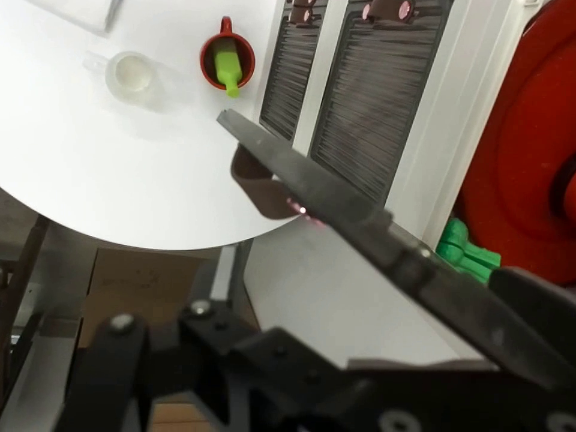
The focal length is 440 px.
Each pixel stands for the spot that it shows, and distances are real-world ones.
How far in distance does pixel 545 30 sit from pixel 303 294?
3.262ft

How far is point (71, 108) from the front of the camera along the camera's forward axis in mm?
778

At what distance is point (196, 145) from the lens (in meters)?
0.86

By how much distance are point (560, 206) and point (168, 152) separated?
67.0 centimetres

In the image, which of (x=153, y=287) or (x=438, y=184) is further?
(x=153, y=287)

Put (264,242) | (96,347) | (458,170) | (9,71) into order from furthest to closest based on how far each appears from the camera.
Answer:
(264,242), (9,71), (458,170), (96,347)

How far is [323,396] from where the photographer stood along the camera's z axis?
0.265 ft

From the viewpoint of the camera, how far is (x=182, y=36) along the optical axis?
77.8 centimetres

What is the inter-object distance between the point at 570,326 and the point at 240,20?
2.604 ft

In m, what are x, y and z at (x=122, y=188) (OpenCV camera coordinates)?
(-0.323, -0.055, 0.852)

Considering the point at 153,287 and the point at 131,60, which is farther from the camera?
the point at 153,287

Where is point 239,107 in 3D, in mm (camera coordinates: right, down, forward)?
(-94, -212, 854)

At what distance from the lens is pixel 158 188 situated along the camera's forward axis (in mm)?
870

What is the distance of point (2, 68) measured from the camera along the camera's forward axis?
730mm

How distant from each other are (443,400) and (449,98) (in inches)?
11.71

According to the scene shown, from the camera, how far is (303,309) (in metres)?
1.24

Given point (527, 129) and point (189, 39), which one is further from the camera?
point (189, 39)

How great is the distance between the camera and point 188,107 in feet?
2.71

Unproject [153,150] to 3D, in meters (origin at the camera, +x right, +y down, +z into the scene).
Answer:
(-0.258, -0.125, 0.841)

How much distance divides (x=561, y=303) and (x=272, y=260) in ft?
4.58

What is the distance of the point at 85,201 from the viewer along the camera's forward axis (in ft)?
2.77

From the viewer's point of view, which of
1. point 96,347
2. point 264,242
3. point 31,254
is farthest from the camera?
point 264,242

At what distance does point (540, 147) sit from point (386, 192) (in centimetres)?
13.0
